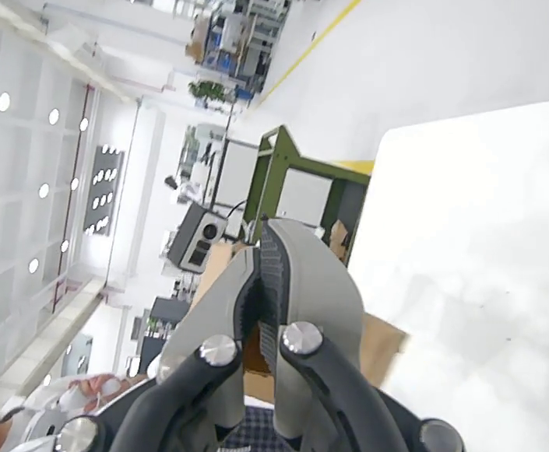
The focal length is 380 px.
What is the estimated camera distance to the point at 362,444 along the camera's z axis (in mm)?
62

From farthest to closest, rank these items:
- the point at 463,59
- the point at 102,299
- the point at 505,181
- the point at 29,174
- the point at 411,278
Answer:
the point at 102,299, the point at 29,174, the point at 463,59, the point at 411,278, the point at 505,181

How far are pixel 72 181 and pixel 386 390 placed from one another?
7317mm

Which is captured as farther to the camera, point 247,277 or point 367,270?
point 367,270

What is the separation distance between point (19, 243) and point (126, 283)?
178.4 centimetres

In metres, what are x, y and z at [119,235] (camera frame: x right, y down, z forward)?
(-2.818, 0.159, 6.735)

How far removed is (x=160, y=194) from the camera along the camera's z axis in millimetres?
6650

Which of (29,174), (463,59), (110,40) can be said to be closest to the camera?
(463,59)

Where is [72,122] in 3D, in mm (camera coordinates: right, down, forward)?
(-3544, -1823, 6538)

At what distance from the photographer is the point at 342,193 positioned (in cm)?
130.1

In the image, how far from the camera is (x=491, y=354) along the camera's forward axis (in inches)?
16.25

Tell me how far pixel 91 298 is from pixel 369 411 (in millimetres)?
7224

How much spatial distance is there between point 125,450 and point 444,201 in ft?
1.849

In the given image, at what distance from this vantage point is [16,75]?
5.055m

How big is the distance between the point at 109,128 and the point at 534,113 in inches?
286.44

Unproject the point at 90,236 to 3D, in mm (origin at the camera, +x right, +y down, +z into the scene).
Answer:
(-3360, 188, 6755)

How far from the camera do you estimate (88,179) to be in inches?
264.73

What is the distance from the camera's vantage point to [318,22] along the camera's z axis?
359.6cm

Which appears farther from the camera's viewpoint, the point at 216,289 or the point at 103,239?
the point at 103,239

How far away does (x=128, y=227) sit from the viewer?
6723 mm

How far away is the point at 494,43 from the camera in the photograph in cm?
134.6

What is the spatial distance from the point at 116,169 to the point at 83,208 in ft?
3.068

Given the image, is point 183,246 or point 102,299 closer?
point 183,246
